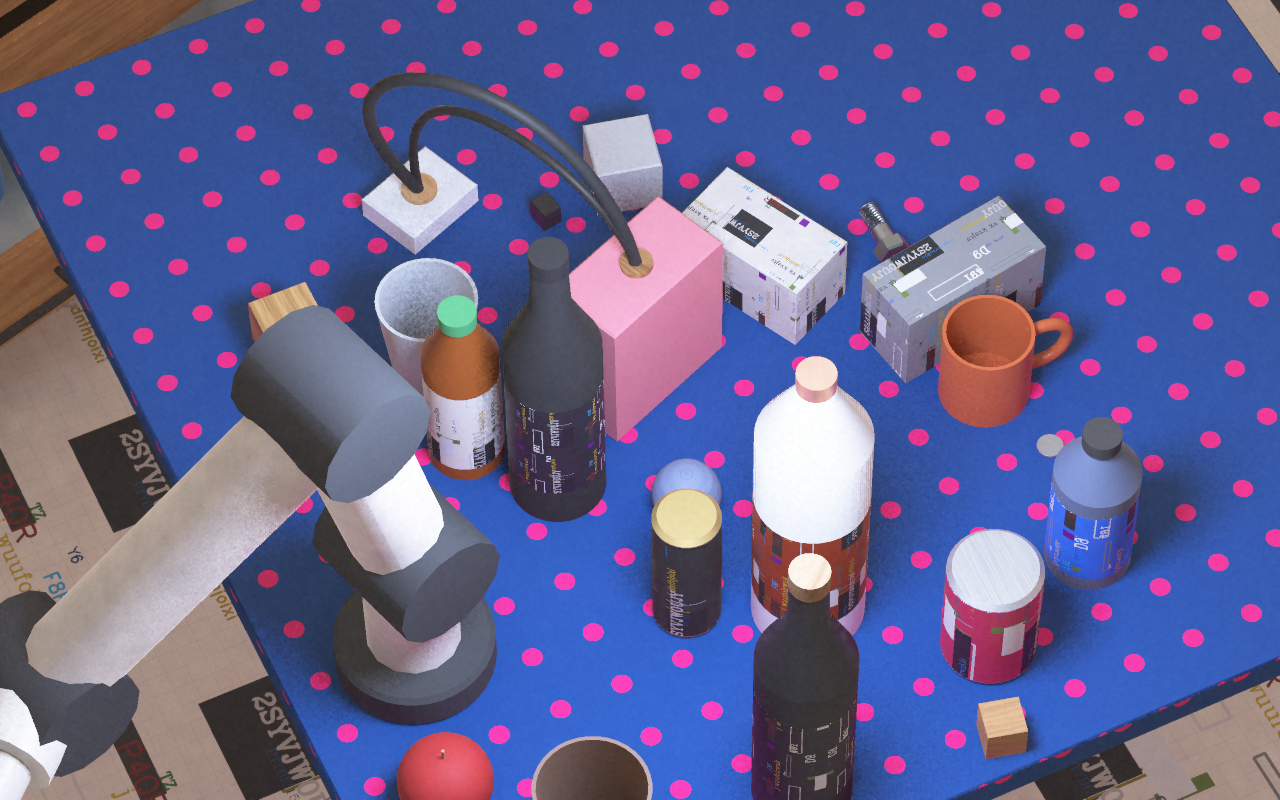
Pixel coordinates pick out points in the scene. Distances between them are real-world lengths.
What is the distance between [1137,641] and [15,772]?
85.9 cm

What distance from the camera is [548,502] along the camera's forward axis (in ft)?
11.767

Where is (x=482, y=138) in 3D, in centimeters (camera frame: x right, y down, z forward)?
(-13.0, -21.6, 382.5)

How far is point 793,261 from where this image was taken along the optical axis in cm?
366.2

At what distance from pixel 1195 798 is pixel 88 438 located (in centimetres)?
118.1

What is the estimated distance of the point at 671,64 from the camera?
3868 millimetres

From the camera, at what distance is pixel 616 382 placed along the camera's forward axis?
11.755 ft

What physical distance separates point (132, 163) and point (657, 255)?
0.500 meters

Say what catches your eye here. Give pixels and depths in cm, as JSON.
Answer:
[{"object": "block", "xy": [545, 211], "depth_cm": 375.5}, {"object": "coin", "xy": [1049, 445], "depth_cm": 364.3}]

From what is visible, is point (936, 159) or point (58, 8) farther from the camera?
point (58, 8)

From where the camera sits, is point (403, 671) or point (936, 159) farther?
point (936, 159)

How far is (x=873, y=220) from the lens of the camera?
3.751 m

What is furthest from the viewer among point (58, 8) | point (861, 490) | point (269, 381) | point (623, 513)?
point (58, 8)

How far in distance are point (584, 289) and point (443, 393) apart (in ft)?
0.445

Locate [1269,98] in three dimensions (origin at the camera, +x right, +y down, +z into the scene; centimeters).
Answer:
(52.3, -25.1, 384.1)

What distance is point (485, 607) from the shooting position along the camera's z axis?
138.72 inches

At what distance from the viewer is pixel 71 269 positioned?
3.753 m

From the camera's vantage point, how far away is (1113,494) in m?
3.471
